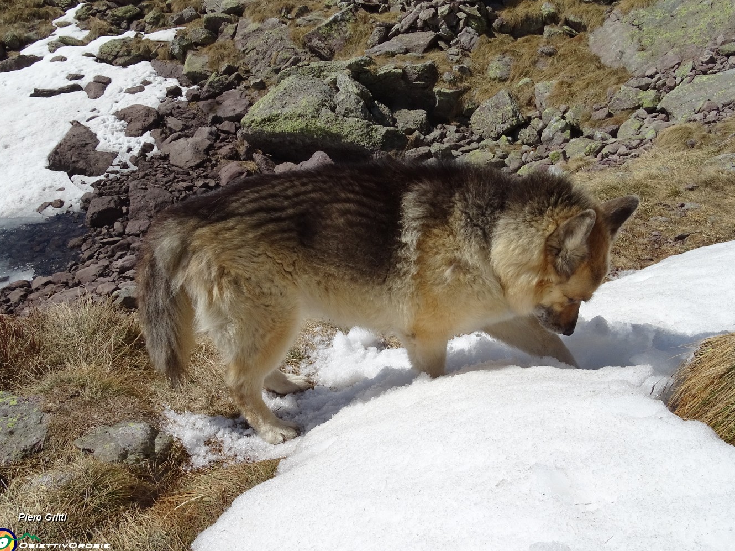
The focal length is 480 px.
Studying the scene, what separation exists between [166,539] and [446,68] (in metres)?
14.7

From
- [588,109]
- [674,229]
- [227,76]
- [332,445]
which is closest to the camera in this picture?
[332,445]

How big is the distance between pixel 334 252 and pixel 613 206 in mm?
2015

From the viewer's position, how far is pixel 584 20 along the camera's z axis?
1502 cm

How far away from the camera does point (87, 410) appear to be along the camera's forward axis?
3.92 m

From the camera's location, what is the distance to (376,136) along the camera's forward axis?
11.7 m

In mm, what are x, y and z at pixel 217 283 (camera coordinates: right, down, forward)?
(-1060, 55, 3354)

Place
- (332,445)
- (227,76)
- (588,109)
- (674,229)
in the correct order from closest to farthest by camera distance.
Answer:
(332,445), (674,229), (588,109), (227,76)

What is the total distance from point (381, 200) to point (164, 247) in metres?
1.63

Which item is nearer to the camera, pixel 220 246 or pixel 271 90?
pixel 220 246

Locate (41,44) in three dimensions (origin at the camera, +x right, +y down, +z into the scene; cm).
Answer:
(-1191, -842, 1729)

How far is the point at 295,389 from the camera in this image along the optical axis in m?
4.52

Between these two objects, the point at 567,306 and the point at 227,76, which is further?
the point at 227,76

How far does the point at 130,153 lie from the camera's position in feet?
41.6

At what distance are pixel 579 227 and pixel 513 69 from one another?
43.9ft

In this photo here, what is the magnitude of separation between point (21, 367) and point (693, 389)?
5.47 meters

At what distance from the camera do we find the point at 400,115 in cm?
1340

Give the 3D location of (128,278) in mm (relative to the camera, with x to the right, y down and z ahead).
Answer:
(-4722, 67, 9356)

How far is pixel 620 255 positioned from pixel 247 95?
39.3 feet

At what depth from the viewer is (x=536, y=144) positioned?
12512 mm

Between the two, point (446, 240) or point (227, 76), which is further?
point (227, 76)

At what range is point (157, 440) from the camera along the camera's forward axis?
374 centimetres

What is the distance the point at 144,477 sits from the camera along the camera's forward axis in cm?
341
